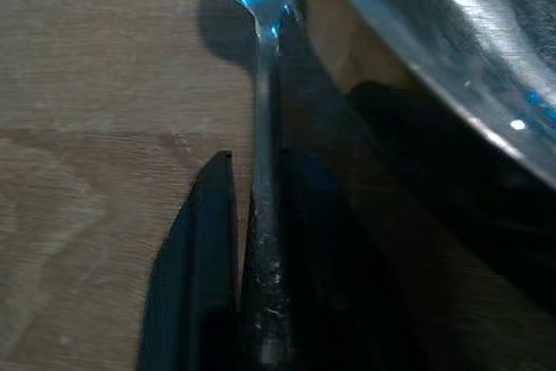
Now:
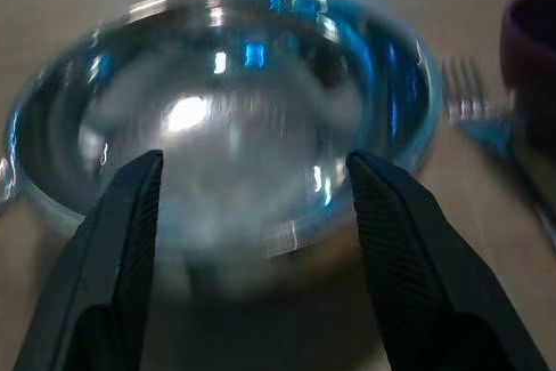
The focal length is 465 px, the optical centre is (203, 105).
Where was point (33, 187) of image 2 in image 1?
moved
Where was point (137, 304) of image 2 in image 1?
on the gripper
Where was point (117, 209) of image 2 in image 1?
on the gripper
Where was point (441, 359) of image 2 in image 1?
on the gripper
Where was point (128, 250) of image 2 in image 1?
on the gripper
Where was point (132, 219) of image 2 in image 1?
on the gripper
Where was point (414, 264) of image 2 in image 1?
on the gripper
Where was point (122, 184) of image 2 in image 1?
on the gripper
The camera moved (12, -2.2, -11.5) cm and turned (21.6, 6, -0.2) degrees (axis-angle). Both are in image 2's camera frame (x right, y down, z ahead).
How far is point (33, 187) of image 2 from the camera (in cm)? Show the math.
Match in image 1: it moved, so can't triangulate
Depth by eye ~ 13.7 cm
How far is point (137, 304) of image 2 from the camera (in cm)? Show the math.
Match in image 1: it moves with the camera, so can't triangulate
Depth by eye ~ 7.7 cm
